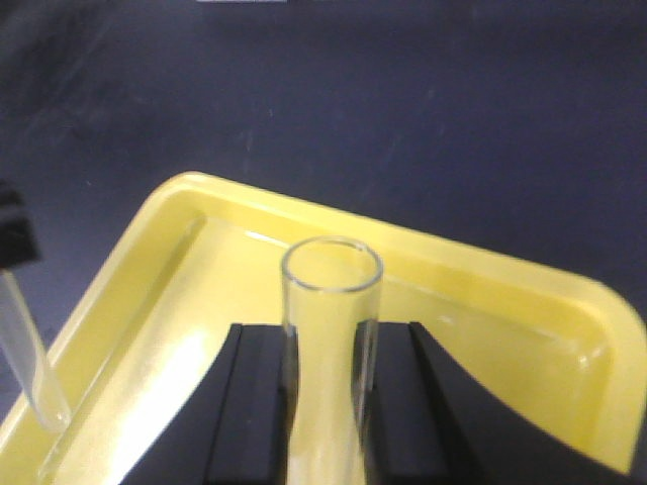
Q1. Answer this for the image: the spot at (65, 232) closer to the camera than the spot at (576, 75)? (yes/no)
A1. no

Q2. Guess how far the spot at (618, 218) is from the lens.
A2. 26.7 cm

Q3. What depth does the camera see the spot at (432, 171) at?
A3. 32.5 cm

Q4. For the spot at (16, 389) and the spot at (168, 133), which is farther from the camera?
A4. the spot at (168, 133)

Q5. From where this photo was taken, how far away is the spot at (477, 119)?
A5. 33.2 cm

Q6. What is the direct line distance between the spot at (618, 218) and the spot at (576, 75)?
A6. 10.6 cm

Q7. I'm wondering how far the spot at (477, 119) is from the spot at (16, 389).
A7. 38.8 cm

